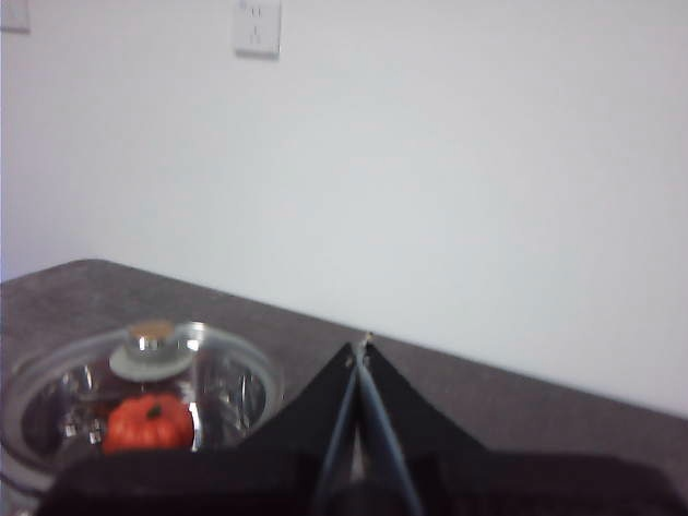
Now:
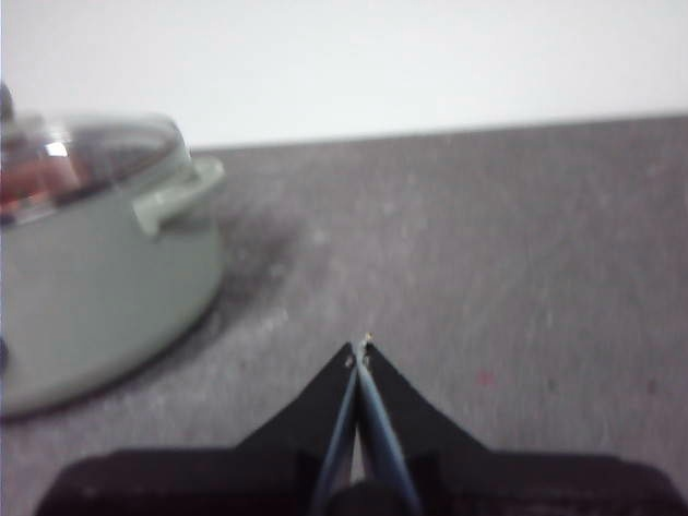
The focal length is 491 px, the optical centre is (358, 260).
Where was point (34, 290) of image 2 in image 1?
out of view
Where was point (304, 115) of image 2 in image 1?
[367, 309]
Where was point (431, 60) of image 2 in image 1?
[485, 307]
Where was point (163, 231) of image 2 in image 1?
hidden
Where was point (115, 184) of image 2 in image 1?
hidden
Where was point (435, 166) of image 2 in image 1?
[466, 410]
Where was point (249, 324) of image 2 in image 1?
out of view
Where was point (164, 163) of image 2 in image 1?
hidden
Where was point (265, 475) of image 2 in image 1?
on the gripper
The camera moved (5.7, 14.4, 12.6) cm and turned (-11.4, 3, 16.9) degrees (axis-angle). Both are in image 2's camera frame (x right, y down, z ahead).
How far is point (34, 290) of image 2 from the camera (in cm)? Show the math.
Same point in image 1: out of view, so can't triangulate
Depth ≈ 26.6 cm
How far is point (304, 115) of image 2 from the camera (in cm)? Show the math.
Same point in image 1: (367, 309)
Lens distortion: small
Corrected for the turn = (367, 309) rotated by (11.4, -3, -16.9) degrees = (341, 211)
Shift in y = 211 − 115 = 96 px
Pixels from centre = 211 − 260 = -49 px
Depth = (focal length × move down − pixels from centre × move ahead) ÷ shift = (491 × 14.4 − (-49) × 12.6) ÷ 96 = (7070.4 − (-617.4)) ÷ 96 = 7687.8 ÷ 96 = 80.1 cm
